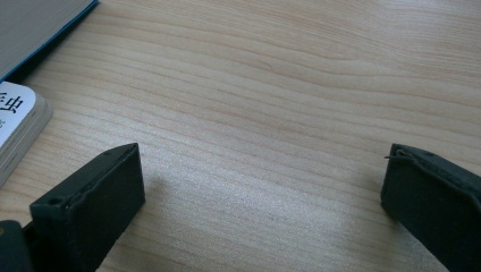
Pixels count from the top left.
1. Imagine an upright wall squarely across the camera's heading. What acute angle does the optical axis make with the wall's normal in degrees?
64 deg
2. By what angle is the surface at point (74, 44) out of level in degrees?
0 deg
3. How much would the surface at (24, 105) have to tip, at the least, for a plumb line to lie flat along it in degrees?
87 deg
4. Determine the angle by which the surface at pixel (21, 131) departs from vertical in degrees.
2 deg
